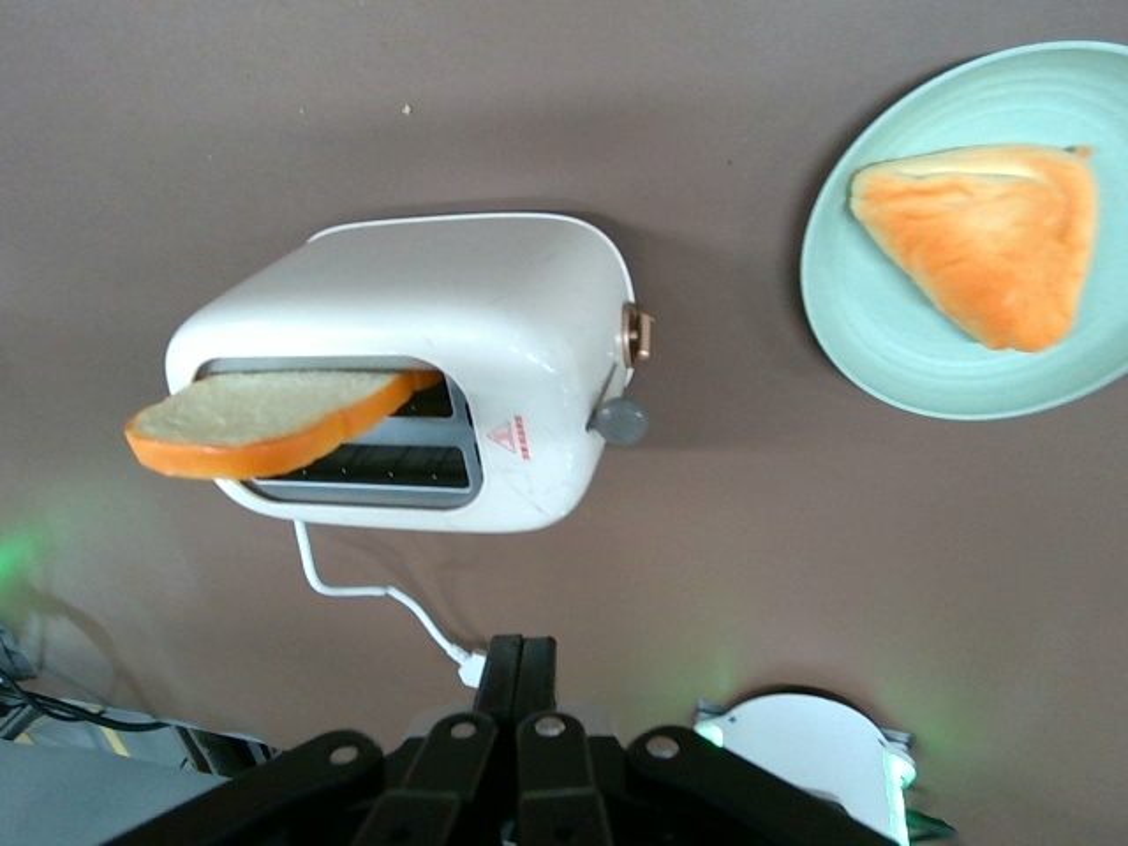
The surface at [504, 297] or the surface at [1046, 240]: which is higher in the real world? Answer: the surface at [504, 297]
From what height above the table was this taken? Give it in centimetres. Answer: 41.6 cm
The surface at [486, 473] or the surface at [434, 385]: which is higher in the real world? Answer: the surface at [486, 473]
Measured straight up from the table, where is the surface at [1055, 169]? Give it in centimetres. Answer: 2.5 cm
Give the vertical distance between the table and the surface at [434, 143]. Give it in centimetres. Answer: 0.0 cm
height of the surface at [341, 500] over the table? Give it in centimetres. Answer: 15.6 cm
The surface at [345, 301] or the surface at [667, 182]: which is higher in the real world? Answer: the surface at [345, 301]
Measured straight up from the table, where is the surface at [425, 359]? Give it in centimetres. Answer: 16.4 cm
